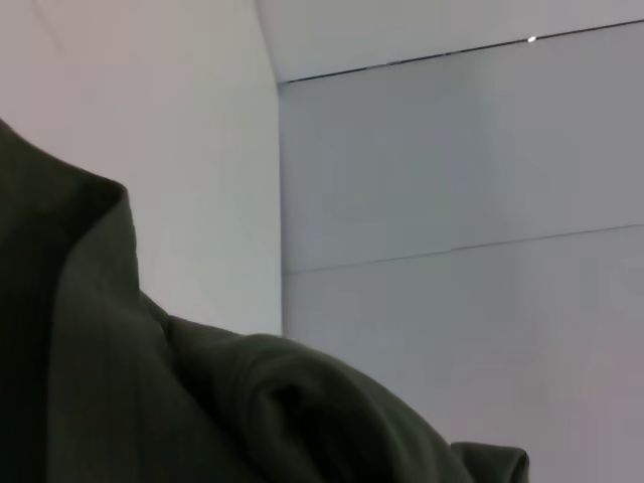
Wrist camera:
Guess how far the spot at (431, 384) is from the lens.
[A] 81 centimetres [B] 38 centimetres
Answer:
[A] 81 centimetres
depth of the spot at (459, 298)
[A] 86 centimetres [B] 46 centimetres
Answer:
[A] 86 centimetres
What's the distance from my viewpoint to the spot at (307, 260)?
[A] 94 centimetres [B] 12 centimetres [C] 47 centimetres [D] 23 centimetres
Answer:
[A] 94 centimetres
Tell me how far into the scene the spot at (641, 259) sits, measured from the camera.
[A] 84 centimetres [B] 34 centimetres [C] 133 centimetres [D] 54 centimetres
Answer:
[A] 84 centimetres
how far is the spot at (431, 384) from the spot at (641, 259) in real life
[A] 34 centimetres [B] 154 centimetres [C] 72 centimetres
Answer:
[A] 34 centimetres
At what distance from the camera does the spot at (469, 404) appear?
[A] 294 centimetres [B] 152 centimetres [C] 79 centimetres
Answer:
[C] 79 centimetres
